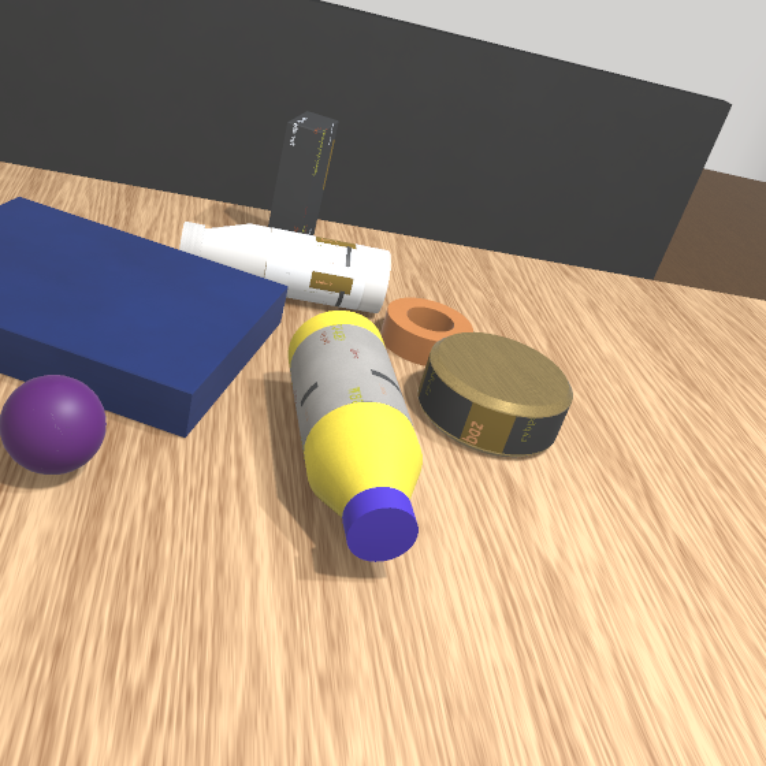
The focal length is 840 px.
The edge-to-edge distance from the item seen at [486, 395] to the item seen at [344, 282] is 7 cm.
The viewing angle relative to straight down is 60°.
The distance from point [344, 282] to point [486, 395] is 14 cm.
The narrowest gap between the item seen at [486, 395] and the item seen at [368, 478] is 3 cm.
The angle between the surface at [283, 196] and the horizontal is 90°.
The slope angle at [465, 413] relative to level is 90°.
